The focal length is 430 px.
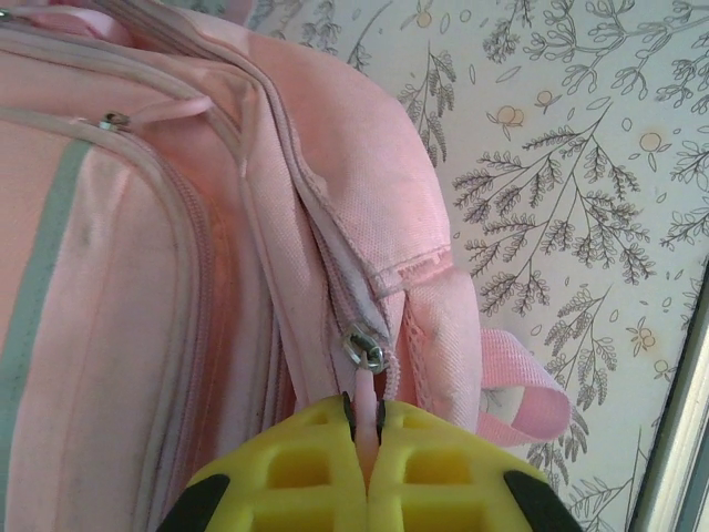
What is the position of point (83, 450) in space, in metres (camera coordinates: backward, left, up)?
(-0.143, 0.092, -0.061)

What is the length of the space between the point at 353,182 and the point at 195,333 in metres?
0.076

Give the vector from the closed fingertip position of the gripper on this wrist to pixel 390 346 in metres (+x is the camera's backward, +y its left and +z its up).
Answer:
(-0.013, -0.006, 0.015)

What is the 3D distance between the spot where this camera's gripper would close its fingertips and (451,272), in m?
0.052

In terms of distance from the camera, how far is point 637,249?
0.209m

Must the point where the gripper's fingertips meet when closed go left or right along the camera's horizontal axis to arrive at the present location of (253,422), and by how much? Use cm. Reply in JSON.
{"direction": "left", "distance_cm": 3.7}

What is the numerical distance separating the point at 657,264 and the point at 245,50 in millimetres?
208

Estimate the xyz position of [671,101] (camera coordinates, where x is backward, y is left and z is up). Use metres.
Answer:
(-0.206, -0.151, 0.080)

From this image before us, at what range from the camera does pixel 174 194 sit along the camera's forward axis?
0.148m

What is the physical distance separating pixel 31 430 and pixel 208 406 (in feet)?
0.191

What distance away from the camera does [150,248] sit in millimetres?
147

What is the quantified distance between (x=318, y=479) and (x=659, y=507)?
216 mm

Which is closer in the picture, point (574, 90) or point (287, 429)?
point (287, 429)

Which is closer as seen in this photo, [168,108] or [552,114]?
[168,108]

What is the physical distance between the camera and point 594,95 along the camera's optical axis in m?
0.216

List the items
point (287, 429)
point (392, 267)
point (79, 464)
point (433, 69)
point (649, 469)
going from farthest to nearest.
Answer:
point (433, 69)
point (649, 469)
point (79, 464)
point (392, 267)
point (287, 429)

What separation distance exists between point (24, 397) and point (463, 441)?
0.149m

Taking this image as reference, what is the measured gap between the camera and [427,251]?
0.398ft

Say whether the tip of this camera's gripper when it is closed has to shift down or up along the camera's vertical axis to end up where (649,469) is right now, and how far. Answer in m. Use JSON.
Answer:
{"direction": "down", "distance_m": 0.063}

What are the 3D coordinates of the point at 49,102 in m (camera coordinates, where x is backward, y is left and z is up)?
(-0.166, 0.120, 0.064)

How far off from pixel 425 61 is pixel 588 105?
9.0 centimetres

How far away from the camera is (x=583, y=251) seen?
21.6 centimetres

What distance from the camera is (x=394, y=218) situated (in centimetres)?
11.8

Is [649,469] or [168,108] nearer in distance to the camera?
[168,108]

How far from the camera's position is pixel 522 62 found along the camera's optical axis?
22.7 centimetres

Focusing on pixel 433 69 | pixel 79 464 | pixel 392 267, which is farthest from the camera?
pixel 433 69

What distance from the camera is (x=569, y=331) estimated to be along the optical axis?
0.714 feet
